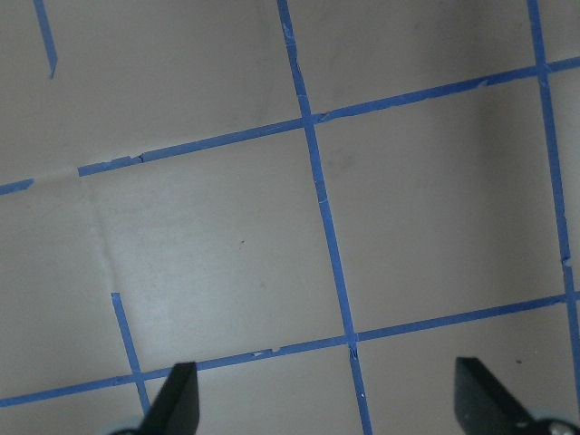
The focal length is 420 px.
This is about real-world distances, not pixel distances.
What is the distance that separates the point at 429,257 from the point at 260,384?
0.775 feet

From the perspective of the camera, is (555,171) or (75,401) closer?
(555,171)

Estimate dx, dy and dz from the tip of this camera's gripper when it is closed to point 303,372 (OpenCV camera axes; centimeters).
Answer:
(-0.2, 11.7, 31.3)

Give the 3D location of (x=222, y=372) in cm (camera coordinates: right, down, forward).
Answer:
(-8.2, 17.8, 47.5)

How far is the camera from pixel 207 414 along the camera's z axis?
48.4cm

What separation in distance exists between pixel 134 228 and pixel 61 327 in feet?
0.479

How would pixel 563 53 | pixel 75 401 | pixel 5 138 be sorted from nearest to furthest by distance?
pixel 563 53 < pixel 5 138 < pixel 75 401

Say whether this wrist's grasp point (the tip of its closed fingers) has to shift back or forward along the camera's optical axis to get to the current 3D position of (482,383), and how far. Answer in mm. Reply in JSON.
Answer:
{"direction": "back", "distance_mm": 35}

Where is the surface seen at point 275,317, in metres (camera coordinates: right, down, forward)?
(-0.022, 0.114, 0.464)

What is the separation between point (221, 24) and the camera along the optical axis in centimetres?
42.1

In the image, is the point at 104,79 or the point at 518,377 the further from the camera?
the point at 518,377

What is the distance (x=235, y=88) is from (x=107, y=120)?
13.9cm

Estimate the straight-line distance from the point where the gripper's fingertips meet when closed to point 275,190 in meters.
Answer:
0.298

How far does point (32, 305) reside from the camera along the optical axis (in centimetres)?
47.1

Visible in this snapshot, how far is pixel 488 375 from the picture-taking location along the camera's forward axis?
0.423ft

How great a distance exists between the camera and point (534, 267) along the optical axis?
446 millimetres

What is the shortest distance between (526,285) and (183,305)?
0.373 meters

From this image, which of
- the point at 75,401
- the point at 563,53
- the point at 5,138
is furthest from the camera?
the point at 75,401

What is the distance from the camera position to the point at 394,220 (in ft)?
1.457

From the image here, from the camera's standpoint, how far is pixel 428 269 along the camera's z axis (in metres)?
0.450

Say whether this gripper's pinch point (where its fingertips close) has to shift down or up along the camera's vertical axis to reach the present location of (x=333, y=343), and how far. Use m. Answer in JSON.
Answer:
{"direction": "down", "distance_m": 0.082}

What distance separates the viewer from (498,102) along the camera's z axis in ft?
1.387

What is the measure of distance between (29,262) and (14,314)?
6.6cm

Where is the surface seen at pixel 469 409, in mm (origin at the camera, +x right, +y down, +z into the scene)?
(55, 62, 132)

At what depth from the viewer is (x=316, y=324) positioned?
463 millimetres

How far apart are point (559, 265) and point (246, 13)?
0.419 metres

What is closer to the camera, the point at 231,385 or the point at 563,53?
the point at 563,53
